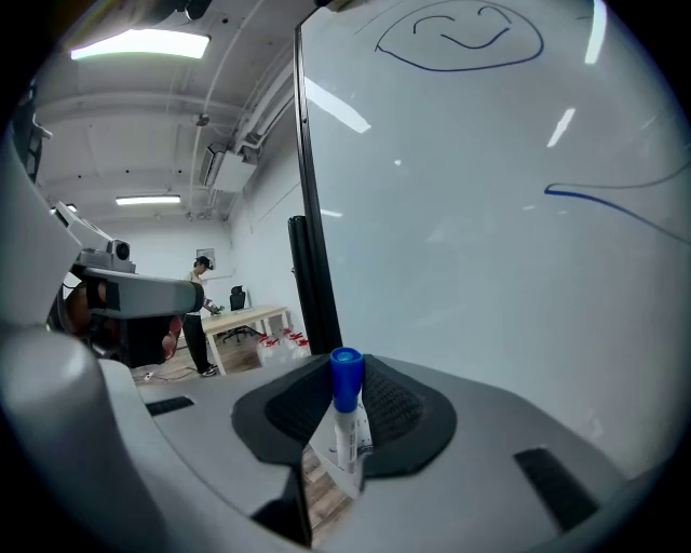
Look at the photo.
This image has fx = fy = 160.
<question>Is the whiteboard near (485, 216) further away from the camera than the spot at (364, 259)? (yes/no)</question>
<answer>no</answer>
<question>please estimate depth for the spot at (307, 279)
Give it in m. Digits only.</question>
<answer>0.153</answer>
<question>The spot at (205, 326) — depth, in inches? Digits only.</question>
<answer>58.1</answer>
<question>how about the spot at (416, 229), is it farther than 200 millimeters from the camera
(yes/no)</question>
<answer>no</answer>
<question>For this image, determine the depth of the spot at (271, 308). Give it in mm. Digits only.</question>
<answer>2196</answer>
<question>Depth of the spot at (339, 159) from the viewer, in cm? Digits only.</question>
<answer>11.8</answer>
